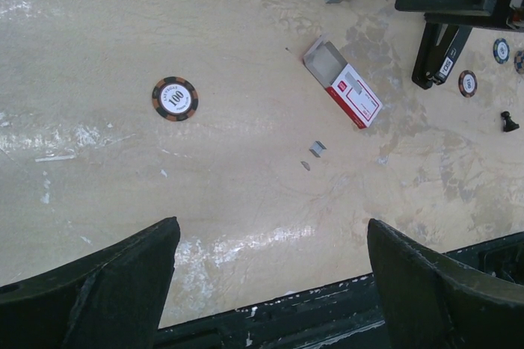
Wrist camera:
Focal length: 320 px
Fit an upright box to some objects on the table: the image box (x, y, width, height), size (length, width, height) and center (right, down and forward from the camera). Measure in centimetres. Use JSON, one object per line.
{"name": "red and white box", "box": [303, 36, 79, 93], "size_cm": [10.6, 4.2, 1.5], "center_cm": [9.0, -10.1, 35.6]}

